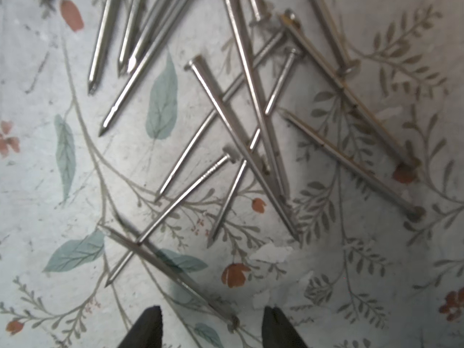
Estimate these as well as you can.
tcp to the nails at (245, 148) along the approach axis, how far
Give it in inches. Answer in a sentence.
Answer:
The forward distance from the fingertips along the approach axis to the nails at (245, 148) is 1 in.
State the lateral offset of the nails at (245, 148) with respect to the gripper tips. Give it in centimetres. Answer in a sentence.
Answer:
The lateral shift required before the jaws line up with the nails at (245, 148) is 1 cm to the right.
